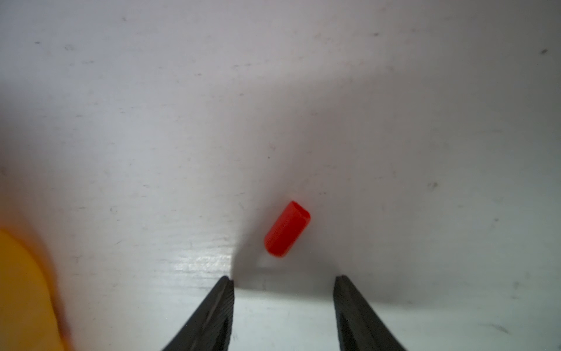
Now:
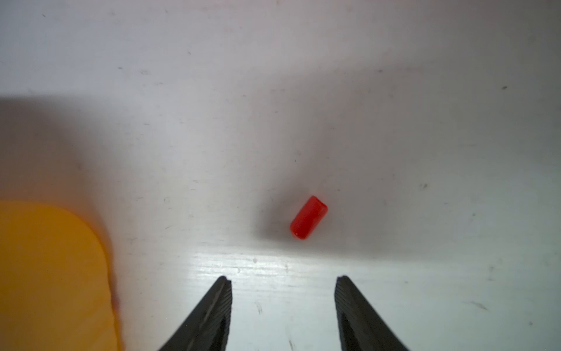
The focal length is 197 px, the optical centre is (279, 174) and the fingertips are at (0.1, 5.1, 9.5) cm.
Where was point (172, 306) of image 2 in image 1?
[132, 332]
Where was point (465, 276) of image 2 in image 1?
[484, 293]
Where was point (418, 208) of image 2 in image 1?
[425, 213]
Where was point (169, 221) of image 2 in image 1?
[118, 235]
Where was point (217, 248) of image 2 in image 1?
[180, 265]
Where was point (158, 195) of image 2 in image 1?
[103, 204]
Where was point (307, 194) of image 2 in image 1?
[286, 199]
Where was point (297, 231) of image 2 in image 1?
[272, 246]
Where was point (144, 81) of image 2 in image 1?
[71, 61]
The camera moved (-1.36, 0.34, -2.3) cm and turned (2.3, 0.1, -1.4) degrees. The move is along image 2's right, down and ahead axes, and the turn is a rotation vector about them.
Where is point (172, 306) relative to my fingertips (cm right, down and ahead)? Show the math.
Match in image 1: (132, 332)
Lens distortion: small
With the camera's turn undone = (132, 332) rotated by (-2.3, -0.1, 1.4) degrees = (122, 342)
Shift in x = 122 − 172 = -50 px
Pixels from centre = 122 − 279 = -157 px
Depth = (focal length × move right − pixels from centre × move ahead) / shift = (197 × (-1.36) − (-157) × (-2.3)) / (-50) = (-267.92 − 361.1) / (-50) = -629.02 / (-50) = 12.6 cm
Right of the camera ≈ -6.9 cm
Down from the camera ≈ 7.9 cm
From the fingertips = (right, down, depth) − fingertips = (-6.9, 7.9, 12.6) − (0.1, 5.1, 9.5) = (-7.0, 2.8, 3.1) cm
Is that point where the fingertips would close? no
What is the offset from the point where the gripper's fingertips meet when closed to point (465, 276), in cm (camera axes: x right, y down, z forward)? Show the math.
Match in image 1: (484, 293)
Lens distortion: small
With the camera's turn undone = (484, 293) rotated by (-2.3, -0.1, 1.4) degrees = (486, 309)
Shift in y = 309 − 276 = 33 px
Pixels from centre = 309 − 174 = 135 px
Depth = (focal length × move down − pixels from centre × move ahead) / shift = (197 × 0.34 − 135 × (-2.3)) / 33 = (66.98 − (-310.5)) / 33 = 377.48 / 33 = 11.4 cm
Right of the camera ≈ 10.8 cm
Down from the camera ≈ 5.5 cm
From the fingertips = (right, down, depth) − fingertips = (10.8, 5.5, 11.4) − (0.1, 5.1, 9.5) = (10.7, 0.4, 1.9) cm
Is that point where the fingertips would close? no
